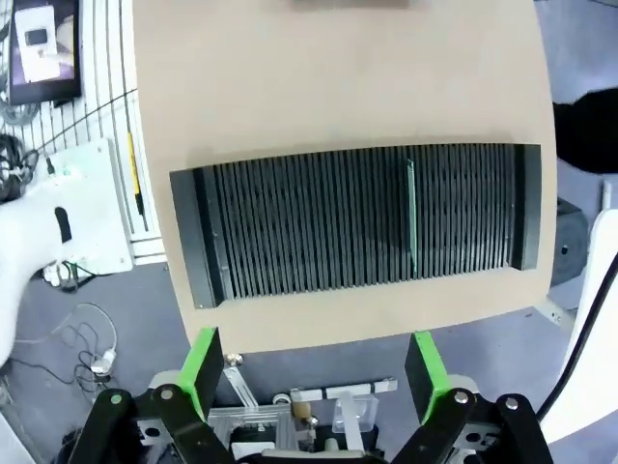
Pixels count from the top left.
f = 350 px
(1) Camera distance of the rack located at (291, 233) in cm?
Solution: 42.8 cm.
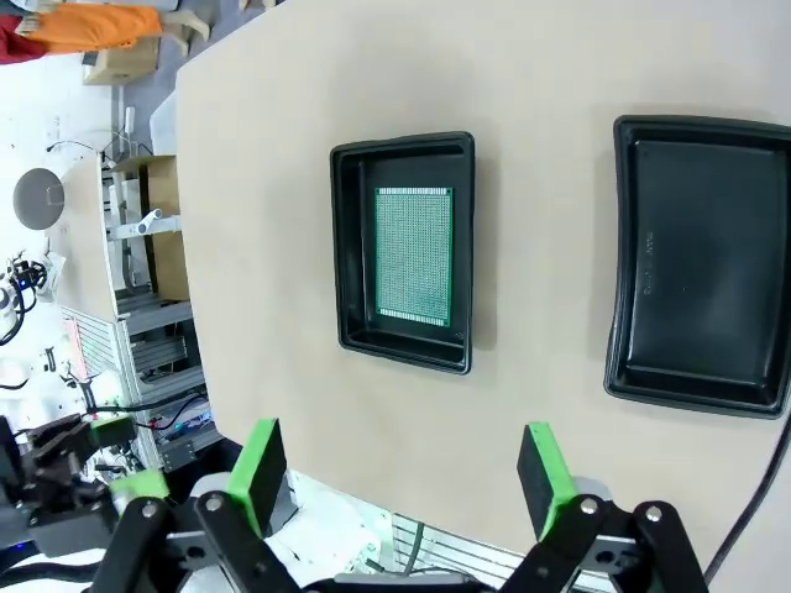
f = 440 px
(2) Camera distance of the flat green BCB located at (415, 256) in cm?
Solution: 38.7 cm.
